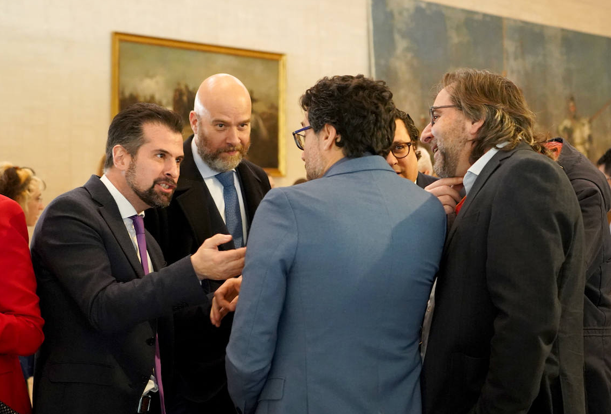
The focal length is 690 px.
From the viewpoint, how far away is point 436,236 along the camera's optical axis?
2.35 m

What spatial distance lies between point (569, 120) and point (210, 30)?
6538 mm

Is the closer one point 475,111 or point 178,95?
point 475,111

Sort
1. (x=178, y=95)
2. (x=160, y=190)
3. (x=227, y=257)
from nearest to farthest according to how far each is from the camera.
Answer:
(x=227, y=257) < (x=160, y=190) < (x=178, y=95)

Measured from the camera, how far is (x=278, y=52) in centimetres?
931

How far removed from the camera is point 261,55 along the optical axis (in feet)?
30.0

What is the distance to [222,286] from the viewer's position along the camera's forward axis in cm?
290

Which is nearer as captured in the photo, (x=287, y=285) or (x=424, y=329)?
(x=287, y=285)

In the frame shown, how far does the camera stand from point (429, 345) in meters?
2.39

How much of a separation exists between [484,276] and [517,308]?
7.3 inches

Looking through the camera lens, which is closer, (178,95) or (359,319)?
(359,319)

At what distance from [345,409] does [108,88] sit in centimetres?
679

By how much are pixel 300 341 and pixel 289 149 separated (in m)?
7.29

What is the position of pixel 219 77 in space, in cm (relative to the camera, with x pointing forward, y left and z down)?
(404, 50, -75)

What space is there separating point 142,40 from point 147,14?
0.33 m

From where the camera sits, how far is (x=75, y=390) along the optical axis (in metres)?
2.61

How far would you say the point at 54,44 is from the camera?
783 centimetres

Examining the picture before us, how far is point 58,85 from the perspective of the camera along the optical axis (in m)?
7.88

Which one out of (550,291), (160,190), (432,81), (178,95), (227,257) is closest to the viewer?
(550,291)

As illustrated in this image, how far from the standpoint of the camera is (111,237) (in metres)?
2.81

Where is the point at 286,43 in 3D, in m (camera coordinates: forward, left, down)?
(9.39, 0.26, -2.22)

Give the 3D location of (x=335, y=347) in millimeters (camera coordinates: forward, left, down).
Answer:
(2183, -95, 445)

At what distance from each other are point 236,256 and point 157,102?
599cm
